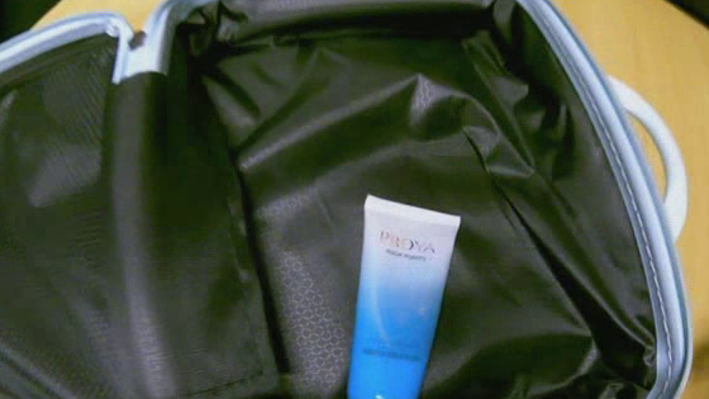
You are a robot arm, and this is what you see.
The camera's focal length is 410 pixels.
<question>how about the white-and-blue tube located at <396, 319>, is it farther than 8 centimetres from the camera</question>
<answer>yes</answer>
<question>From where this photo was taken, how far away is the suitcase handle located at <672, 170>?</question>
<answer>19.4 centimetres</answer>
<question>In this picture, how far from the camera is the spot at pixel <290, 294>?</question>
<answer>18.7 centimetres</answer>
